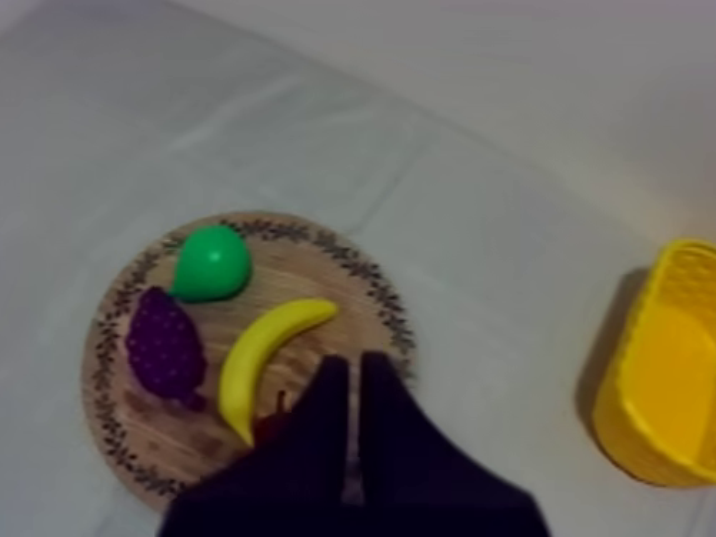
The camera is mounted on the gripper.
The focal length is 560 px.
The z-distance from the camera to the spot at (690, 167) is 48.0 cm.
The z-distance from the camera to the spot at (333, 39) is 63.8 cm.
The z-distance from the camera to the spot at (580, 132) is 53.7 cm.
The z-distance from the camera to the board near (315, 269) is 52.7 cm.
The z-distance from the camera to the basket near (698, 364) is 50.1 cm.
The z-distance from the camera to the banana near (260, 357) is 46.0 cm.
